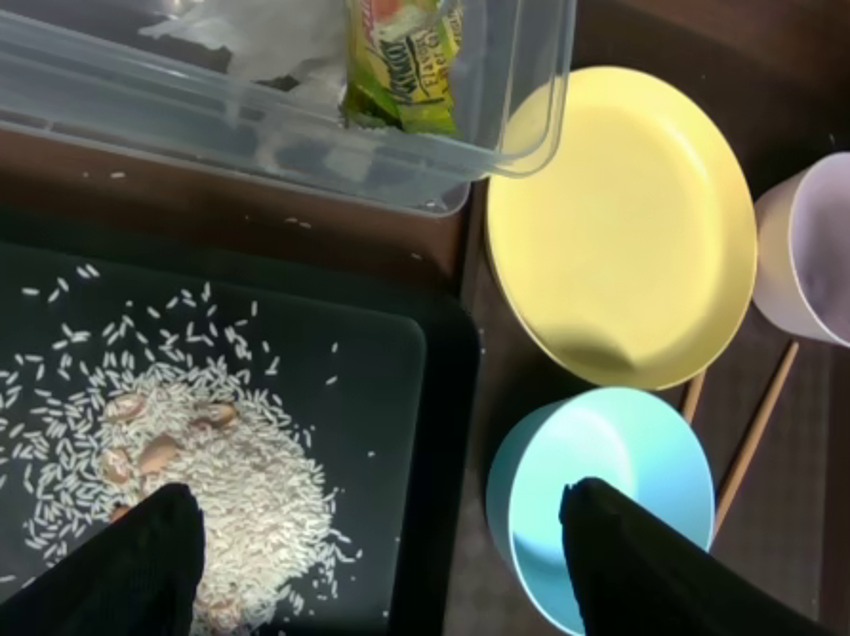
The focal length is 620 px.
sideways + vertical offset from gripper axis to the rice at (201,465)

Left 78 mm, then down 119 mm

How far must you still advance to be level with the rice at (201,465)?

Around 145 mm

